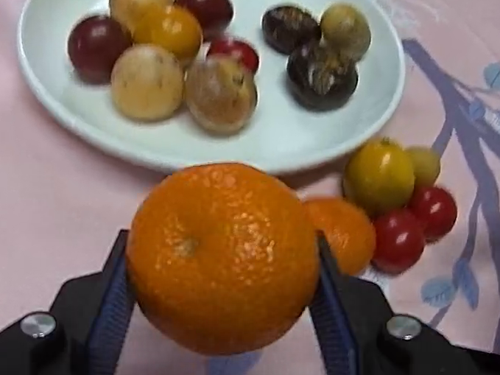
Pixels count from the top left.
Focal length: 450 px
**Would the yellow fruit located at (x=381, y=177) lead if the orange located at (x=221, y=253) and the yellow fruit located at (x=381, y=177) got reeled in toward the camera together?**
no

**Which direction should a lid resting on the yellow fruit located at (x=381, y=177) be shifted in the image to cover the orange located at (x=221, y=253) instead, right or left?**
left

**Which direction, right or left in the image, do you nudge the orange located at (x=221, y=253) to move it nearer the yellow fruit located at (x=381, y=177)?**
right

**Starting at the camera, which would the arm touch after the shorter straight move, the orange located at (x=221, y=253) or the yellow fruit located at (x=381, y=177)?**
the orange

